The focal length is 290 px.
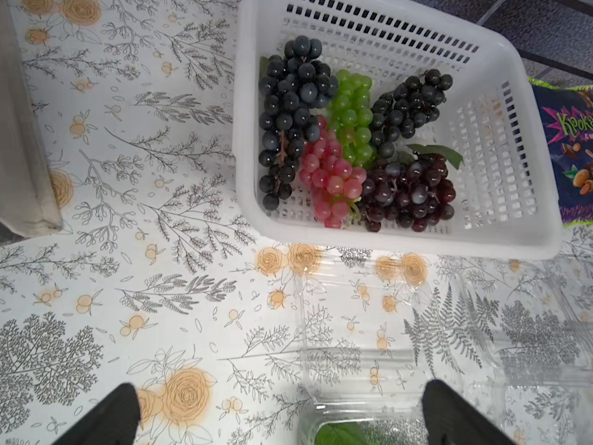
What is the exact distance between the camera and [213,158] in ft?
1.074

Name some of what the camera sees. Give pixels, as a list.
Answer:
- white basket [397, 238]

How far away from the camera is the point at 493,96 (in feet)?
1.307

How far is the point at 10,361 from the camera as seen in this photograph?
223mm

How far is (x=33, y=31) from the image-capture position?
29.3 cm

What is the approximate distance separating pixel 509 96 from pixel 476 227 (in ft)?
0.511

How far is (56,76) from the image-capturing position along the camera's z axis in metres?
0.290

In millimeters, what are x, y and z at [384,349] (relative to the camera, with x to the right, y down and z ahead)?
(99, 136, 341)

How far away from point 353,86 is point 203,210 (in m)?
0.234

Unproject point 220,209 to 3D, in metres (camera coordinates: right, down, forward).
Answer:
(-0.084, -0.013, 0.316)

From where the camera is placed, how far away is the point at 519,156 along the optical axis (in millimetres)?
367

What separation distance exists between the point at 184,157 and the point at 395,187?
244mm

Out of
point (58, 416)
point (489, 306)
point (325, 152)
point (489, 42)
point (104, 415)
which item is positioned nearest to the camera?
point (104, 415)

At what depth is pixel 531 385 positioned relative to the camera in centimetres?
39.9

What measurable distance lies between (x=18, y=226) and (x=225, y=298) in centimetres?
18.4

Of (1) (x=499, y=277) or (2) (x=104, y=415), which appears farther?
(1) (x=499, y=277)

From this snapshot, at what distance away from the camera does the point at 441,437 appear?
78 millimetres

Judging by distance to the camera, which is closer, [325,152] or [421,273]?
[325,152]
